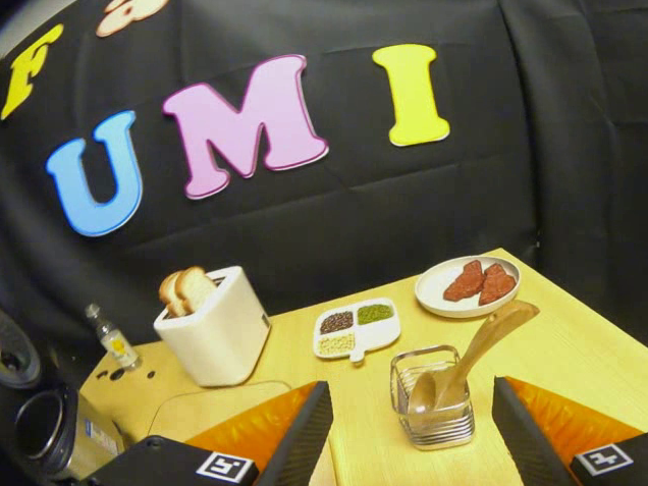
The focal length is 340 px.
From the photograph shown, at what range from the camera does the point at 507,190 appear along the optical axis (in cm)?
83.1

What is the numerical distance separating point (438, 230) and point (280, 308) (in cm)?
47.3

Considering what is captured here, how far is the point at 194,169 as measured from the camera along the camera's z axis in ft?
2.297

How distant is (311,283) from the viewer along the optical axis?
80.8 cm

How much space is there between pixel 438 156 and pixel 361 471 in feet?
2.584

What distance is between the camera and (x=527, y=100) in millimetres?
760

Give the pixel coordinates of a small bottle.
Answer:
[112,339]

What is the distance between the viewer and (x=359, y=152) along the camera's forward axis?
0.748 meters

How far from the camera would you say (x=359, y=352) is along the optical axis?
0.485 m

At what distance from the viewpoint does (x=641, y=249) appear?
55.9 cm

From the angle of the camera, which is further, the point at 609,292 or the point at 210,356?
the point at 609,292

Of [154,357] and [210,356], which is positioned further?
[154,357]

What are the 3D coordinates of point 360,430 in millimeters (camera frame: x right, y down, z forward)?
(29, 265, 346)

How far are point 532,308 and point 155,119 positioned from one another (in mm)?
827

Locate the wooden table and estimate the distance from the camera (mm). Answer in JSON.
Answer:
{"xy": [621, 377], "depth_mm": 236}

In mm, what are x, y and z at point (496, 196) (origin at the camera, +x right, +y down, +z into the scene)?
(487, -156, 831)

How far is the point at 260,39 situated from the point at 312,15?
152 millimetres

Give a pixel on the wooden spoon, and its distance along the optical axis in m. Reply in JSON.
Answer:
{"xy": [485, 339], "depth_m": 0.228}

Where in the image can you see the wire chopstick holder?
[435,401]

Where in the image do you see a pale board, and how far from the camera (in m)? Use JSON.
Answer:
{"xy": [212, 407], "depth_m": 0.472}

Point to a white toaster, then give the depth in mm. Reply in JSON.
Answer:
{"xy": [215, 339], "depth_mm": 485}

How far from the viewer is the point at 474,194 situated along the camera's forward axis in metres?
0.819
